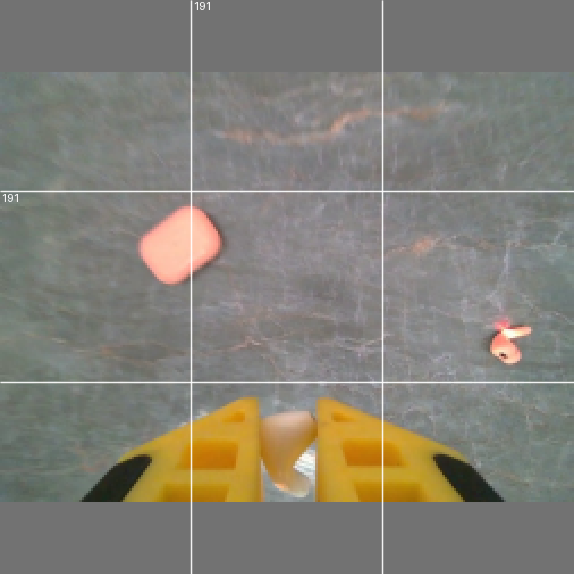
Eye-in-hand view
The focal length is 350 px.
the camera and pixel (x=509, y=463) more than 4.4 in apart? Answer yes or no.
yes
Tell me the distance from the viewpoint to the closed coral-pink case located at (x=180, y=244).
The closed coral-pink case located at (x=180, y=244) sits about 10.4 in away.
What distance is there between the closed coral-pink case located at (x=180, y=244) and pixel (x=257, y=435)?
8.5 in
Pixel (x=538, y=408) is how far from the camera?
10.1 in.
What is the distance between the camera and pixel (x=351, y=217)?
About 10.6 in from the camera.
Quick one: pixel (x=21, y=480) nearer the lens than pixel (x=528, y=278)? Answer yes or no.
no
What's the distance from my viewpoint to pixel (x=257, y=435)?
It's about 2.8 in away.
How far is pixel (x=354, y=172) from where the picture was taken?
It's roughly 10.6 in from the lens.
